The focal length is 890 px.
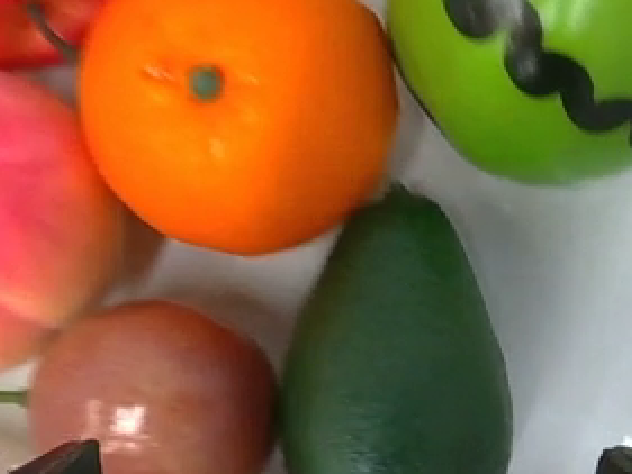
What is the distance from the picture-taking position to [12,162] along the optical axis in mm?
217

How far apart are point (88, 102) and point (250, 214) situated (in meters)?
0.046

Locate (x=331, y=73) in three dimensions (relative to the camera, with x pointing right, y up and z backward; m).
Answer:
(0.004, 0.035, -0.200)

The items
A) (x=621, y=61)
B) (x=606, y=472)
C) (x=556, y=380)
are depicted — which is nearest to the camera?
(x=606, y=472)

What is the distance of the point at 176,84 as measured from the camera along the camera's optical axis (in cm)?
19.8

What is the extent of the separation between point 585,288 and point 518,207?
29 mm

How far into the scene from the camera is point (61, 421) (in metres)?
0.219

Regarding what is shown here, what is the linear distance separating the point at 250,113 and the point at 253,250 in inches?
1.40

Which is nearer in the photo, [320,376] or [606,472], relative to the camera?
[606,472]

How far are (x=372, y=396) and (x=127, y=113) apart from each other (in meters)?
0.084

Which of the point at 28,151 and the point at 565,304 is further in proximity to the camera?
the point at 565,304

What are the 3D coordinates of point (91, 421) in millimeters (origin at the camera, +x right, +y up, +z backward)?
(-55, -46, -216)

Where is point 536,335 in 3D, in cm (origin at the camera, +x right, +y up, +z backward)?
(6.2, -2.8, -24.5)

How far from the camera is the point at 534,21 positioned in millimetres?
175

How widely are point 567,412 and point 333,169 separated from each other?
0.327ft

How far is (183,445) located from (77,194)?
0.218ft

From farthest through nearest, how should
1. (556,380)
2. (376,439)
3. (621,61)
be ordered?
(556,380) > (376,439) > (621,61)

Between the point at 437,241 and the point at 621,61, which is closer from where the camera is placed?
the point at 621,61

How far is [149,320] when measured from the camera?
8.62 inches

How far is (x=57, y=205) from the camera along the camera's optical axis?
0.218m

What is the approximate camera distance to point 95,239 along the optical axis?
0.225 meters

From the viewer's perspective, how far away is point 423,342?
0.202 m

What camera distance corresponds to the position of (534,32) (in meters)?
0.176
